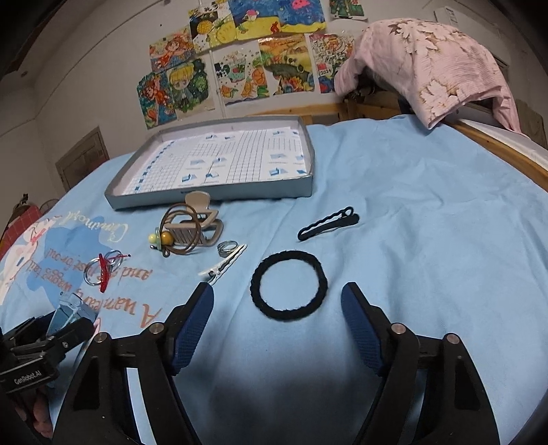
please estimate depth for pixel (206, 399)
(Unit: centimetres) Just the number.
9
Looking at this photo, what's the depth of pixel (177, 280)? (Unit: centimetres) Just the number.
17
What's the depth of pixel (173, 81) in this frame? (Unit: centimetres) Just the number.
92
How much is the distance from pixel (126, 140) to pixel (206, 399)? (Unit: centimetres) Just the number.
165
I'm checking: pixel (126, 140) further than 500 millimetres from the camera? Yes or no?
yes
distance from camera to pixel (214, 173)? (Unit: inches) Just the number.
13
